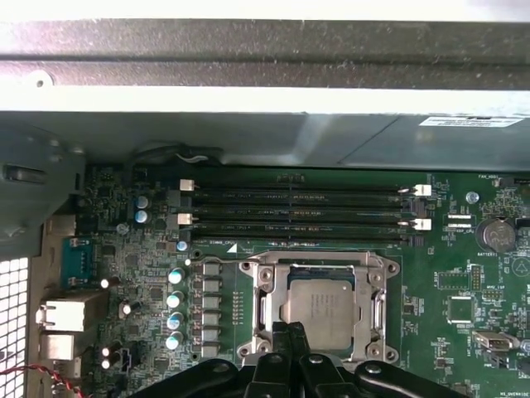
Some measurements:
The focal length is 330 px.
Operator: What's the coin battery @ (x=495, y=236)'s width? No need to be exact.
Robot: 2 cm
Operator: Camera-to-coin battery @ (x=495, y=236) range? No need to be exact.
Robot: 21 cm
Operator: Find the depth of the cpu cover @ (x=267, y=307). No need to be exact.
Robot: 20 cm
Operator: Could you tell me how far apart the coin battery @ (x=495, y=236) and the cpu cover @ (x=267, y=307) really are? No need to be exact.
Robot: 15 cm
